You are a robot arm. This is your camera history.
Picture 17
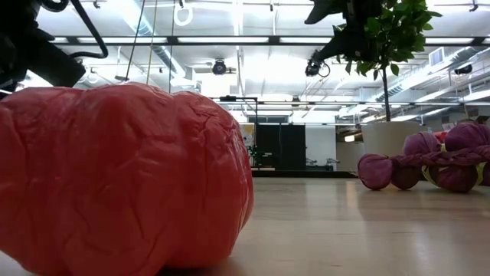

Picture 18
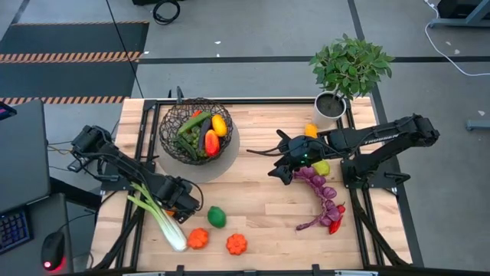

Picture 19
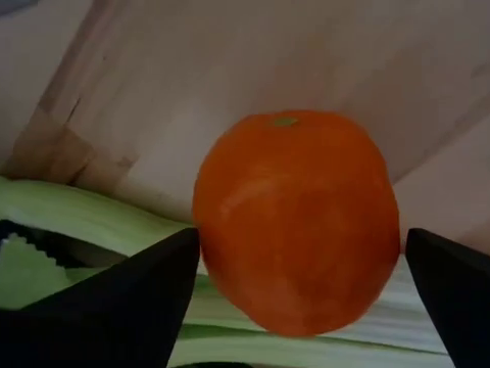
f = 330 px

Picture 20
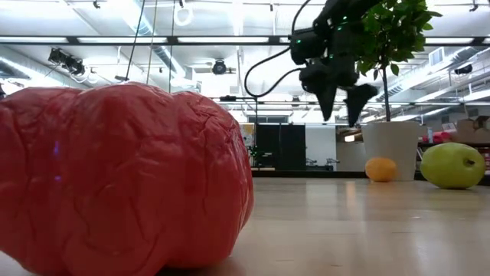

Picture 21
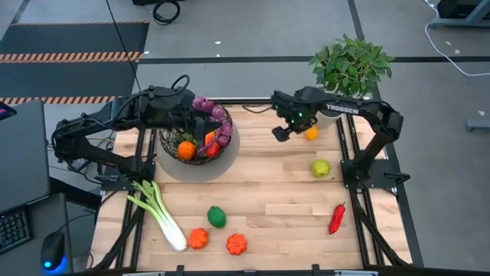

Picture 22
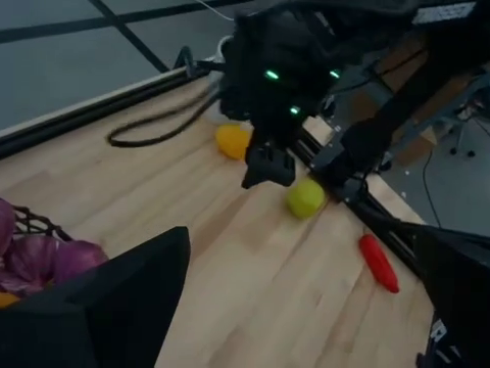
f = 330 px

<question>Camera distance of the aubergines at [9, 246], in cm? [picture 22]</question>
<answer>About 29 cm from the camera.</answer>
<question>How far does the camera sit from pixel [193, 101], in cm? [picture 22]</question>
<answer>I'd say 68 cm.</answer>
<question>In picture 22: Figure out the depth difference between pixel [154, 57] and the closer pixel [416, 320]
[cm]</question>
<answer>By about 129 cm.</answer>
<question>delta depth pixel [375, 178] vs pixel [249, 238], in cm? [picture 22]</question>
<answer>Around 27 cm deeper.</answer>
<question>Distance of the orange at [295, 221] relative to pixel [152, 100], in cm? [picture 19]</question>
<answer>9 cm or so.</answer>
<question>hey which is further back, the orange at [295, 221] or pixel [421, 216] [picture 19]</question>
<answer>That would be pixel [421, 216].</answer>
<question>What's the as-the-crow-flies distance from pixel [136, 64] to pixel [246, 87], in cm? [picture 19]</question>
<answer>Around 5 cm.</answer>
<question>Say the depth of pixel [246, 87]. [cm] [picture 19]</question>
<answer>Looks like 14 cm.</answer>
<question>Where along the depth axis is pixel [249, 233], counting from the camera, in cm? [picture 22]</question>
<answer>About 58 cm from the camera.</answer>
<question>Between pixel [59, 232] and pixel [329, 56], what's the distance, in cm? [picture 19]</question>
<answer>Around 14 cm, point to point.</answer>
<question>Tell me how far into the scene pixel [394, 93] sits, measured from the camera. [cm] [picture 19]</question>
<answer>Close to 13 cm.</answer>
